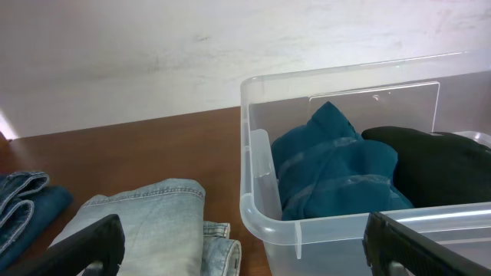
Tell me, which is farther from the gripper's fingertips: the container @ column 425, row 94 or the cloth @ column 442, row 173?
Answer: the container
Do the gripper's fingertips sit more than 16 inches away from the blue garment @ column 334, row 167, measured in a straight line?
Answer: no
